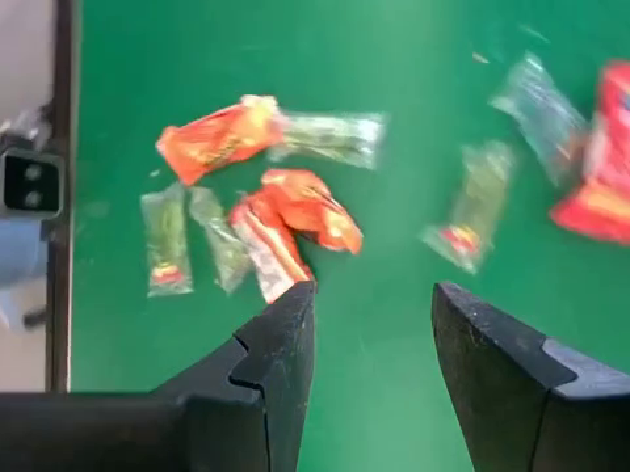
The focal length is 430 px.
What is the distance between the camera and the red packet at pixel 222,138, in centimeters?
About 28.0 centimeters.

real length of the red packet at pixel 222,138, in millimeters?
Best guess, 80 millimeters.

